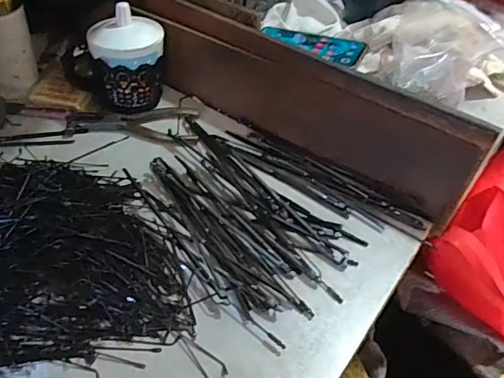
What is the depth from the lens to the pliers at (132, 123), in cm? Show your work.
Edge pixels: (67, 118), (197, 118)
True span across the view ≈ 16.9 cm
Span in the image = 197 - 67 = 130 px
Focal length ≈ 460 px
Depth = focal length * true span / span in the image = 460 * 16.9 / 130 = 59.8 cm
